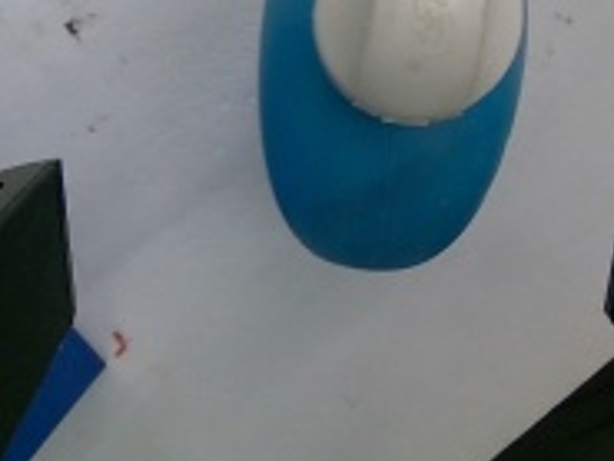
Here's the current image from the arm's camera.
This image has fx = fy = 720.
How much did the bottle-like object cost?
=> I can't tell its price from a photo.
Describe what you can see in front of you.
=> A blue, rounded object with a white cap-like part lies on a pale surface with a few small marks, including a reddish one. Dark parts, probably my gripper, show at the left and right edges, with a bright blue piece at the lower left.
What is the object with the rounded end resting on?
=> It is resting on a whitish, slightly marked surface.
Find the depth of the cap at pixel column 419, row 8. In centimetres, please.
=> 10.2
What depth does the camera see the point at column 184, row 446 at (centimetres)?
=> 32.0
